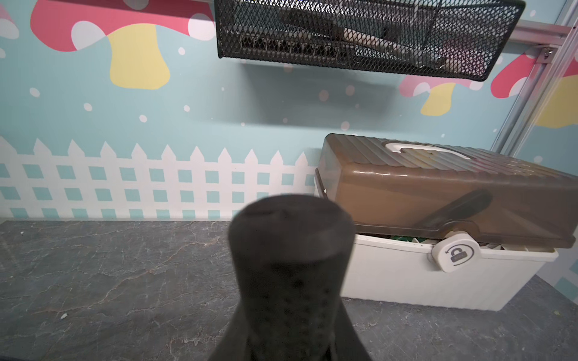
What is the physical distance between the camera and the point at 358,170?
0.825 ft

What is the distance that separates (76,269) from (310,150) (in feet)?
1.575

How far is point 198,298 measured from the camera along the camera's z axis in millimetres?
316

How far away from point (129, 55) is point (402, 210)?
0.512 metres

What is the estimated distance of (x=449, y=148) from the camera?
1.217ft

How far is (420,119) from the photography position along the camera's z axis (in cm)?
48.1

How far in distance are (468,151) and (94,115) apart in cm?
70.6

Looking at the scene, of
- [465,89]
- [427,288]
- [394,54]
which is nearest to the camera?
[394,54]

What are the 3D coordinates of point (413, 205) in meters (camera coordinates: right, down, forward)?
(0.166, 0.037, 0.259)

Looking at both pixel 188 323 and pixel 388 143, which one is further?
pixel 388 143

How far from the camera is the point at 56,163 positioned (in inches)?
16.65

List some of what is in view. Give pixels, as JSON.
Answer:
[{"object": "black handle", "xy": [290, 250]}]

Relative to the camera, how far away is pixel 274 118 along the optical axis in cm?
44.4

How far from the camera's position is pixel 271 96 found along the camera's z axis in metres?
0.425

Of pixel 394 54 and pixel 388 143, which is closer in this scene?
pixel 394 54

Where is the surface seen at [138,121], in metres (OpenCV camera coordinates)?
(-0.298, -0.103, 0.412)

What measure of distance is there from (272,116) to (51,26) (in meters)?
0.395

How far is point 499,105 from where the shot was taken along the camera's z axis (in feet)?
1.605
